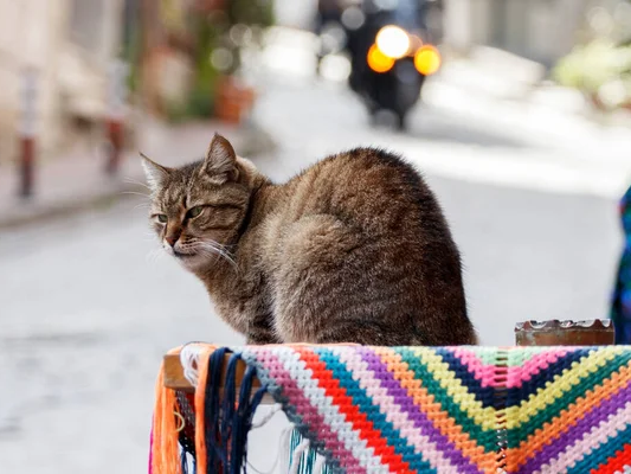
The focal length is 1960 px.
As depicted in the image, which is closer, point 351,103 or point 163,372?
point 163,372

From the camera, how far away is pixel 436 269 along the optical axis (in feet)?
12.0

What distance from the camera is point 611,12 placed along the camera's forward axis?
49.4 m

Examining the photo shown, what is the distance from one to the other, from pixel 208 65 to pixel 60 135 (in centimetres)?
701

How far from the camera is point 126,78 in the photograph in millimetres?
24561

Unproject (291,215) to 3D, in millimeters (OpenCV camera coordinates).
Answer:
(-48, -45, 4009)

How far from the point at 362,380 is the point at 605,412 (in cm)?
38

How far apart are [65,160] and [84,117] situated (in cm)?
186

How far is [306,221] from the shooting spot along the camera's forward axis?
12.7 ft

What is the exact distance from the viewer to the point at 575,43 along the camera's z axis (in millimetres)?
45113

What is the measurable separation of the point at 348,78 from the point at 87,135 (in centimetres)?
554

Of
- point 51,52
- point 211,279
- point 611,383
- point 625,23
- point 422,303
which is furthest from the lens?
point 625,23

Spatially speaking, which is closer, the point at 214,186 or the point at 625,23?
the point at 214,186

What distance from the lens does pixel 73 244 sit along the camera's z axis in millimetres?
15590

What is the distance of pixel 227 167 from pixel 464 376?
1258 millimetres

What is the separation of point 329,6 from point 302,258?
28.8 metres

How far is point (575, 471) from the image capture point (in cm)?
304

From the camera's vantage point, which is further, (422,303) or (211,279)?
(211,279)

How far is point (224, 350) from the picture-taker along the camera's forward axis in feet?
9.60

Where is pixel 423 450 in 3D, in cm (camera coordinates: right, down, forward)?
(17, 33, 306)

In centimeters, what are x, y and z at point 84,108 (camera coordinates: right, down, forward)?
(-283, -158, 2400)

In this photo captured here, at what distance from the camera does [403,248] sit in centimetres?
365

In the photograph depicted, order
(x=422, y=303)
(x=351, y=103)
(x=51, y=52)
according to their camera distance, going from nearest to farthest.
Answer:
(x=422, y=303)
(x=51, y=52)
(x=351, y=103)
